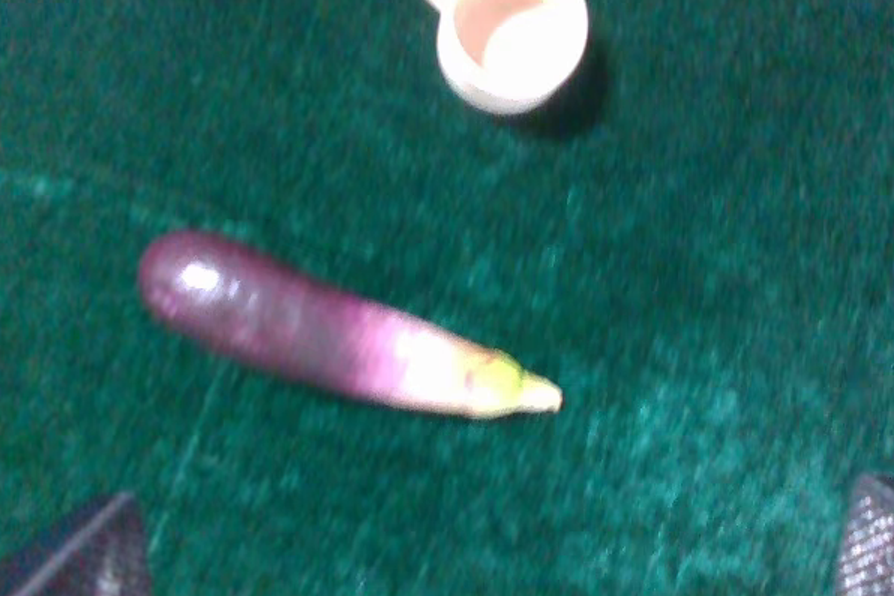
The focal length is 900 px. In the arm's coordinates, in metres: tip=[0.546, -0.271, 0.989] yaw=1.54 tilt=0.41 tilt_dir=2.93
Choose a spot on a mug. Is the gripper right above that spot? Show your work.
Mug: at (512, 29)
Going straight down, the gripper lands at: (423, 402)
Error right in the picture ≈ 0.040 m
Error up in the picture ≈ 0.156 m
Picture right, in the arm's axes = (cos(yaw), sin(yaw)) = (cos(1.54), sin(1.54)) = (0.031, 1.000)
Picture up, in the arm's axes = (-sin(yaw), cos(yaw)) = (-1.000, 0.031)
Move = error right * picture right + error up * picture up = 0.040 * (0.031, 1.000) + 0.156 * (-1.000, 0.031) = (-0.155, 0.045) m
Target = tip + move = (0.546, -0.271) + (-0.155, 0.045) = (0.391, -0.226) m
Length of the move = sqrt((-0.155)^2 + 0.045^2) = 0.161 m
Lined up (within 0.02 m)? 0.161 >= 0.02, so no
